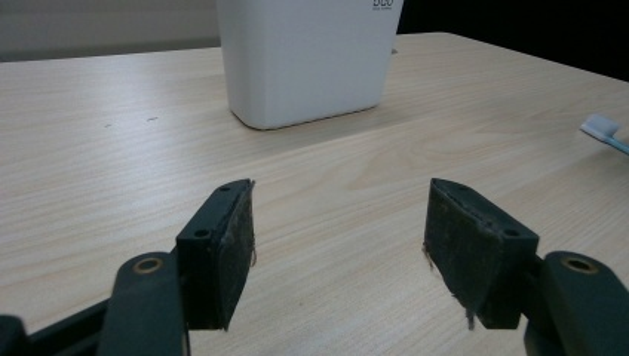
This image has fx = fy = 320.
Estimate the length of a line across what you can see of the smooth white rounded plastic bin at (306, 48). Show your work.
Real size: about 14.0 cm
Edges: (224, 64), (387, 64)
Size in the image = 387 - 224 = 163 px
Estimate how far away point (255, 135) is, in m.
0.256
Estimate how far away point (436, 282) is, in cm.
15.5
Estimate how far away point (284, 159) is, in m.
0.231
